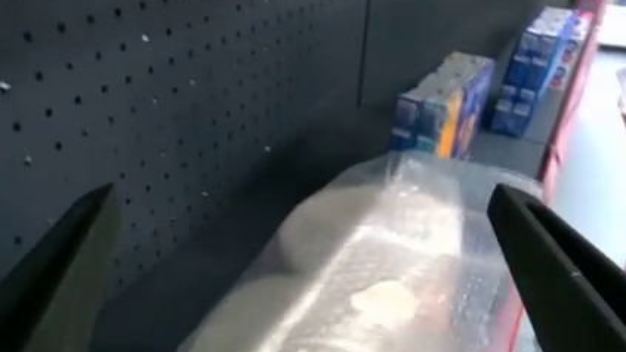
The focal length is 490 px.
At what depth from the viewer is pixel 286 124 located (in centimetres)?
65.0

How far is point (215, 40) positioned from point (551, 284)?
435 millimetres

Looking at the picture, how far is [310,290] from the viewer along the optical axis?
0.16 metres

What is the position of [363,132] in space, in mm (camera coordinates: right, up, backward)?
(74, 66, -776)

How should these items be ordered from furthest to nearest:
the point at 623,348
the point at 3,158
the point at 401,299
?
the point at 3,158 → the point at 401,299 → the point at 623,348

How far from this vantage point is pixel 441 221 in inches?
7.90

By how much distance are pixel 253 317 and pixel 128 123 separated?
296 millimetres

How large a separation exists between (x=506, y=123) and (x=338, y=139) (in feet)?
0.80

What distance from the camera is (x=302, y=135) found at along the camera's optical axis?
701mm

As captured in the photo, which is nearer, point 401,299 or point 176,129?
point 401,299

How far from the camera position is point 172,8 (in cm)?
41.7

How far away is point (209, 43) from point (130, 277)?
23.6 centimetres

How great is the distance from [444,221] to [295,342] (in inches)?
3.44

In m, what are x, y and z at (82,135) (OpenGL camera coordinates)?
(-0.177, 0.031, -0.360)

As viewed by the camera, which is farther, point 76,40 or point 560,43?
point 560,43

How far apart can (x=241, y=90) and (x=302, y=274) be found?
1.311 ft

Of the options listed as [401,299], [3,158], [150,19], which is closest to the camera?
[401,299]

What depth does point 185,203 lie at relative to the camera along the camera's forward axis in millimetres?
494

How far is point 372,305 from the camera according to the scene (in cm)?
16.1

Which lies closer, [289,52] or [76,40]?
[76,40]

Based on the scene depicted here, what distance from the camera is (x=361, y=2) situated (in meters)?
0.77

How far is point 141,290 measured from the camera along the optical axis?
443mm

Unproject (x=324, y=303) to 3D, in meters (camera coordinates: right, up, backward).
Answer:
(0.003, -0.042, -0.158)
